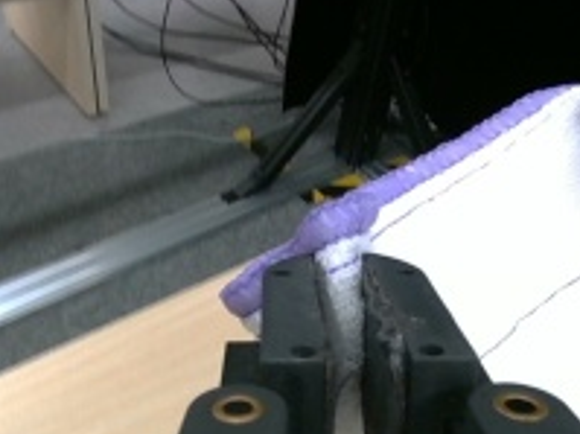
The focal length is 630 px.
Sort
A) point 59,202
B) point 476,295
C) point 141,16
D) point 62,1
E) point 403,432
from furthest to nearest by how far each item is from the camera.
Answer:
point 141,16 > point 62,1 > point 59,202 > point 476,295 > point 403,432

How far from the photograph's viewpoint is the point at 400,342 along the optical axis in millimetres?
79

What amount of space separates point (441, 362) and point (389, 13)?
1.306m

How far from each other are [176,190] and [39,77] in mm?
593

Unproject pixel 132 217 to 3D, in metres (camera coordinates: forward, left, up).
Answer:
(1.350, 0.335, -0.002)

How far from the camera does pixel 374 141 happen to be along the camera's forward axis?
60.24 inches

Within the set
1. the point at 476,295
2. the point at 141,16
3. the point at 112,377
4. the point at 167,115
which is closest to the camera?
the point at 476,295

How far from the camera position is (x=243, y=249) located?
1.327m

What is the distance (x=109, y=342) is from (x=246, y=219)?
103.2 cm

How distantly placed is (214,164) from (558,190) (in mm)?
1402

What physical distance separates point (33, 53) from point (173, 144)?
56.0cm

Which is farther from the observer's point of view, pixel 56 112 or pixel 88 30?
pixel 56 112

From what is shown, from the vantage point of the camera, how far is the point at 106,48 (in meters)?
1.866

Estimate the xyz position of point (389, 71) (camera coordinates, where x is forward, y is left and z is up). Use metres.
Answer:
(1.393, -0.214, 0.312)

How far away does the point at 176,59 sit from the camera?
1.854m

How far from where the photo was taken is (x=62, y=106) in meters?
1.619

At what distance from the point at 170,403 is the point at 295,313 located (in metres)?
0.269

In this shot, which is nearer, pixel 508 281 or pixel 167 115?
pixel 508 281

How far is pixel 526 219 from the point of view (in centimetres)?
13.6

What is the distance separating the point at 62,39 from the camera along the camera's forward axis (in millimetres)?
1574

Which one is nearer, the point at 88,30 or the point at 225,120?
the point at 88,30

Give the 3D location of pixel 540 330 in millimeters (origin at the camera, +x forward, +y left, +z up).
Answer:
(131, -52, -24)

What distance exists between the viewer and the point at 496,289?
0.424 ft
